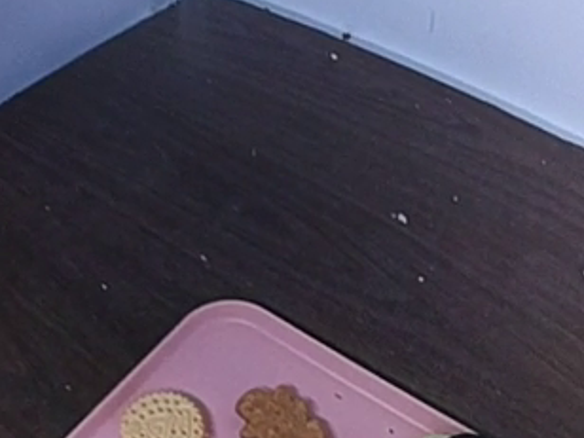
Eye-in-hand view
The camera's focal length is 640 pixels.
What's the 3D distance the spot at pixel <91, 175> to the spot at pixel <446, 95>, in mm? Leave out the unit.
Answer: 314
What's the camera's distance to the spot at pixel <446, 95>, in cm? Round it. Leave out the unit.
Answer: 56
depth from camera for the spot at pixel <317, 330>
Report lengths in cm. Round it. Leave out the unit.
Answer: 39
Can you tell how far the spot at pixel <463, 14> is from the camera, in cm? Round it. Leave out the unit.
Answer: 56
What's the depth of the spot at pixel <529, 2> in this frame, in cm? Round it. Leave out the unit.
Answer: 51
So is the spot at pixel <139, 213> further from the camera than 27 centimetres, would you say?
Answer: yes
